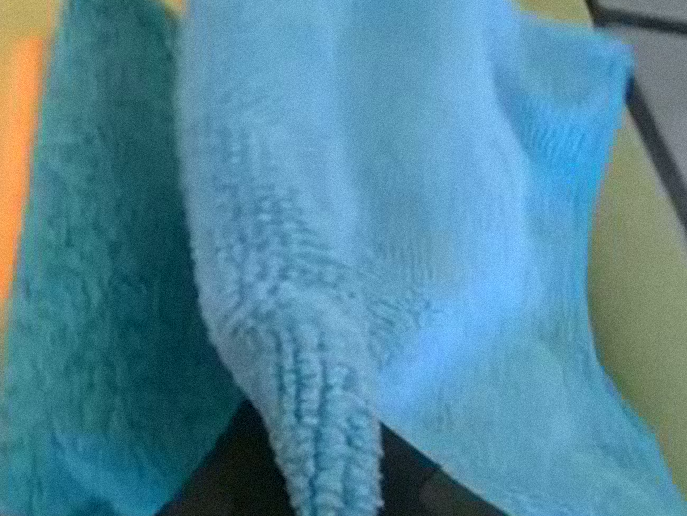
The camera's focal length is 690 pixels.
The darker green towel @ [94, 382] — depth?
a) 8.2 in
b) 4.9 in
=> b) 4.9 in
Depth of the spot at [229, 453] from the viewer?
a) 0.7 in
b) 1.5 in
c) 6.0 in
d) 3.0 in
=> d) 3.0 in
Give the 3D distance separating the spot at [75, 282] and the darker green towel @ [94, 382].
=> 0.8 in.
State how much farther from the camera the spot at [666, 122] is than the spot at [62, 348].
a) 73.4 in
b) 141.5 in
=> a) 73.4 in
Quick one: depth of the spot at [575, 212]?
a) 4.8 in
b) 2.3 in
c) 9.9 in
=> c) 9.9 in
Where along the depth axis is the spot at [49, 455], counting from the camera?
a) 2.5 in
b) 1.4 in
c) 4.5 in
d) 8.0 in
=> c) 4.5 in
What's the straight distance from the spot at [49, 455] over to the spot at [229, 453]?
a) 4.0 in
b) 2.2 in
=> b) 2.2 in
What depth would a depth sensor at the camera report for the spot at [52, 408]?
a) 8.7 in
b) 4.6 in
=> b) 4.6 in
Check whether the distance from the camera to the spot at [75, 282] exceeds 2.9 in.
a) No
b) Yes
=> b) Yes
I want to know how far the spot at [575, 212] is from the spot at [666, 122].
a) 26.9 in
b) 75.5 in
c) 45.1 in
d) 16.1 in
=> b) 75.5 in
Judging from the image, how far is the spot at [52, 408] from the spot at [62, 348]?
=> 0.5 in.
